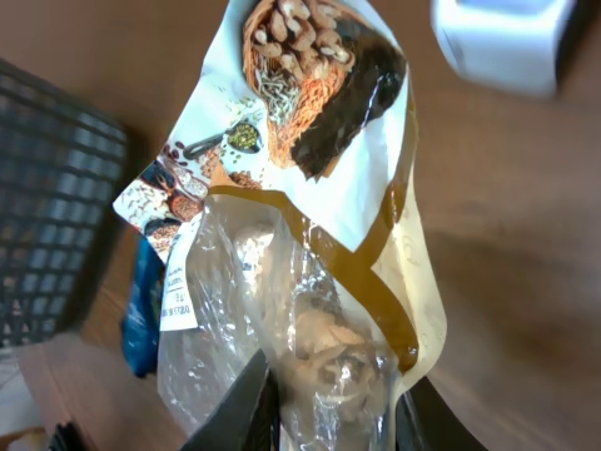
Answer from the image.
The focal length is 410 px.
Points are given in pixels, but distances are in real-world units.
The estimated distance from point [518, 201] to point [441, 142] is 0.080 meters.
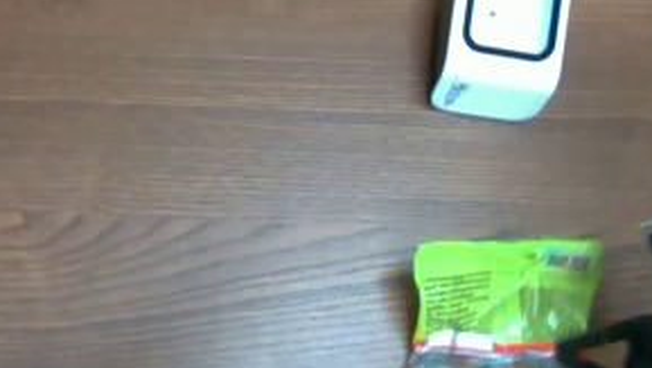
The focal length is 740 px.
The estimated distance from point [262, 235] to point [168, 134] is 0.107 meters.
